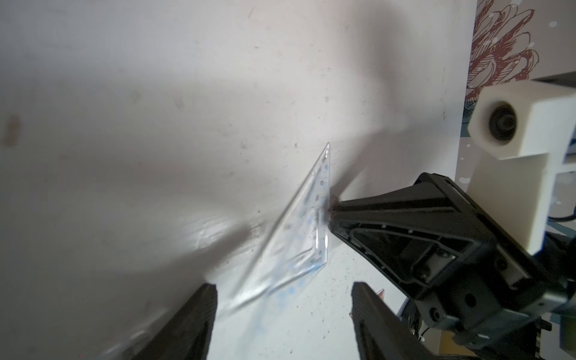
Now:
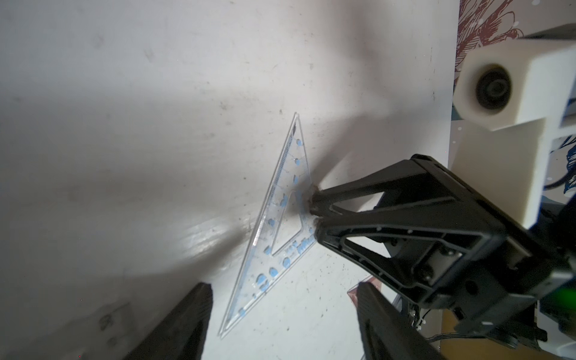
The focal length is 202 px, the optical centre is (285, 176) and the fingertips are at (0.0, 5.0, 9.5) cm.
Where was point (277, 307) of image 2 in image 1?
[282, 331]
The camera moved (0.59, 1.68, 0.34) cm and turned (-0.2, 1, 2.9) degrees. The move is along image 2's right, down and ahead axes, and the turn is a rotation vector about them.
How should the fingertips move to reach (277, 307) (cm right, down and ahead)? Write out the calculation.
In image 1: (282, 331)
Lens distortion: small
With the camera's turn undone = (282, 331) rotated by (0.2, -1, -2.9) degrees = (286, 330)
Parallax in y = 330 - 307 = 23 px
Pixels from centre = 330 - 176 = 154 px
Depth = (focal length * move down - pixels from centre * move ahead) / parallax = (202 * 1.68 - 154 * 0.34) / 23 = (339.36 - 52.36) / 23 = 287 / 23 = 12.5 cm
Right of the camera: about -0.4 cm
Down from the camera: about 7.6 cm
From the fingertips = (right, down, depth) - fingertips = (-0.4, 7.6, 12.5) - (0.0, 5.0, 9.5) = (-0.4, 2.6, 3.0) cm
Between the fingers? no
